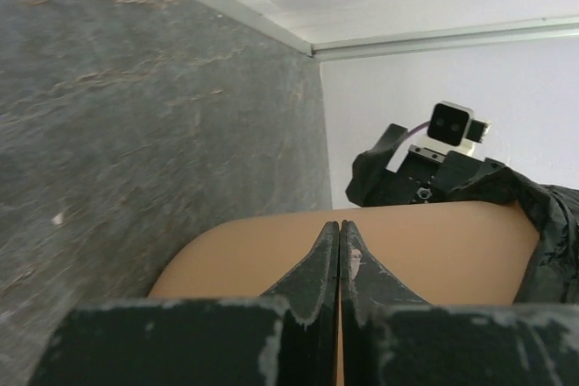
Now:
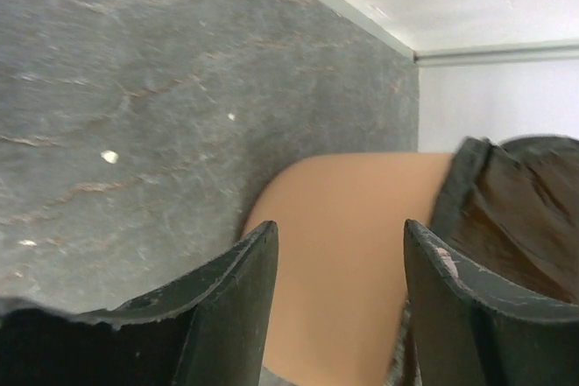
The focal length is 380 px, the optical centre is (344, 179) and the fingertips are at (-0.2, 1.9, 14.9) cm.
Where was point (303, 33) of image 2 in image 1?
[170, 50]
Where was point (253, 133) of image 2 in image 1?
[109, 227]
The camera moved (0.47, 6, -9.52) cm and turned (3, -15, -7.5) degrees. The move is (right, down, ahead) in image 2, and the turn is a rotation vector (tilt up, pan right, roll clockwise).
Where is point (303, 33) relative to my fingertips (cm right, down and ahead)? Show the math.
Same point in image 1: (170, 50)
Lens distortion: small
Corrected for the turn = (170, 50) rotated by (-3, 15, 7.5) degrees = (296, 67)
Disparity in y = 67 − 33 = 34 px
Pixels from centre = 67 − 179 = -112 px
Depth = (focal length × move down − pixels from centre × move ahead) / disparity = (380 × 6 − (-112) × (-9.52)) / 34 = (2280 − 1066.24) / 34 = 1213.76 / 34 = 35.7 cm
Right of the camera = (x − centre x) × depth / focal length = (303 − 344) × 35.7 / 380 = -3.9 cm
Down from the camera = (y − centre y) × depth / focal length = (33 − 179) × 35.7 / 380 = -13.7 cm
Offset = (right, down, depth) − fingertips = (-3.9, -13.7, 35.7) − (-0.2, 1.9, 14.9) = (-3.7, -15.6, 20.8) cm
If I closed now, would that point be between the fingertips? no
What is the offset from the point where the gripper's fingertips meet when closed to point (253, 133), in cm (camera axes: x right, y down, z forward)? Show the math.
Same point in image 1: (109, 227)
Lens distortion: small
Corrected for the turn = (109, 227) rotated by (-3, 15, 7.5) degrees = (224, 219)
Disparity in y = 219 − 133 = 86 px
Pixels from centre = 219 − 179 = 40 px
Depth = (focal length × move down − pixels from centre × move ahead) / disparity = (380 × 6 − 40 × (-9.52)) / 86 = (2280 − (-380.8)) / 86 = 2660.8 / 86 = 30.9 cm
Right of the camera = (x − centre x) × depth / focal length = (253 − 344) × 30.9 / 380 = -7.4 cm
Down from the camera = (y − centre y) × depth / focal length = (133 − 179) × 30.9 / 380 = -3.7 cm
Offset = (right, down, depth) − fingertips = (-7.4, -3.7, 30.9) − (-0.2, 1.9, 14.9) = (-7.2, -5.6, 16.0) cm
If I closed now, would that point be between the fingertips? no
